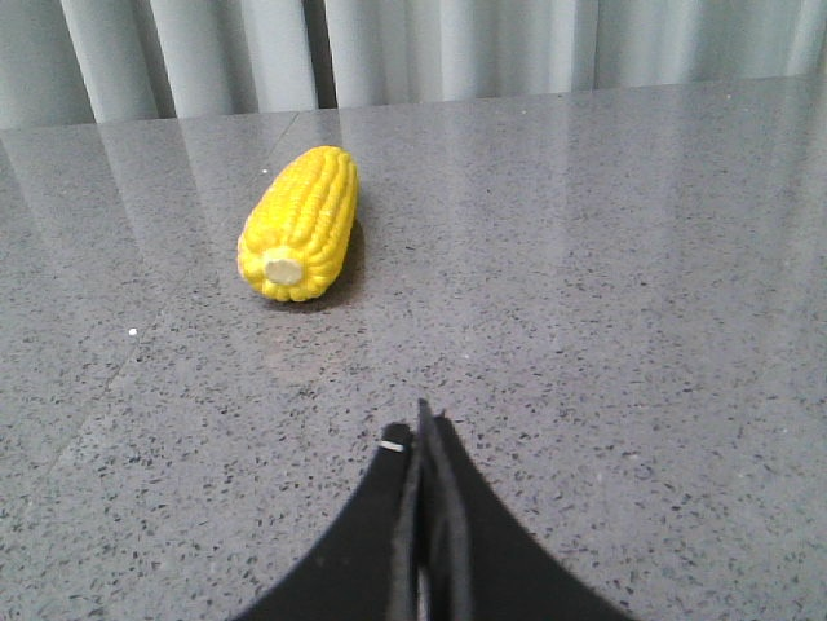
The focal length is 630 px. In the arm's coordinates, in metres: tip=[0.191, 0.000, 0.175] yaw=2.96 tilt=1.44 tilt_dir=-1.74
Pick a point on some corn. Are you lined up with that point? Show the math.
Corn: at (299, 221)
Where the gripper would land, going straight down: below the picture
Offset right in the picture ≈ -0.057 m
Offset up in the picture ≈ 0.188 m
Picture right, in the arm's axes = (cos(yaw), sin(yaw)) = (cos(2.96), sin(2.96)) = (-0.984, 0.181)
Picture up, in the arm's axes = (-sin(yaw), cos(yaw)) = (-0.181, -0.984)
Move = offset right · picture right + offset up · picture up = -0.057 · (-0.984, 0.181) + 0.188 · (-0.181, -0.984) = (0.022, -0.195) m
Goal = tip + move = (0.191, 0.000) + (0.022, -0.195) = (0.213, -0.195) m
Distance to move = √(0.022² + (-0.195)²) = 0.196 m
Lined up (within 0.02 m)? 0.196 ≥ 0.02, so no
